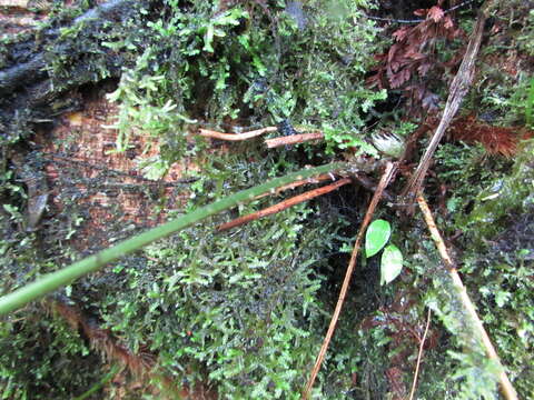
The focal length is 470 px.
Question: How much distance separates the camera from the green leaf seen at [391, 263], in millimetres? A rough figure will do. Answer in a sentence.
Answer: The green leaf seen at [391, 263] sits about 234 millimeters away.

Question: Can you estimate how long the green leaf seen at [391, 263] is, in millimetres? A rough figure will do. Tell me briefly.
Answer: Around 19 millimeters, longest side.

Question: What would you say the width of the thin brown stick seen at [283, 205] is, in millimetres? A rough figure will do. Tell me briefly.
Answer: About 4 millimeters across.

